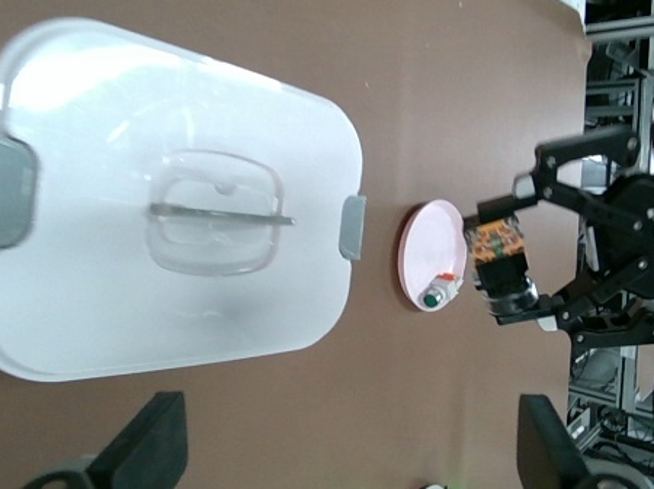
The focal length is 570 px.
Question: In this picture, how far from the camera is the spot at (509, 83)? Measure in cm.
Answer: The spot at (509, 83) sits about 105.2 centimeters away.

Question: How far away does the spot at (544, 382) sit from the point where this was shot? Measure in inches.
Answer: Around 51.7 inches.

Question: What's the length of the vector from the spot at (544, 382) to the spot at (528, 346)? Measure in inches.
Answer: roughly 5.9 inches

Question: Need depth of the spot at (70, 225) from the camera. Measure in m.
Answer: About 0.377 meters.

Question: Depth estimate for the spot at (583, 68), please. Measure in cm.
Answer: Its depth is about 129.9 centimeters.

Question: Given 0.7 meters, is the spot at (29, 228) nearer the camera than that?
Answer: Yep.

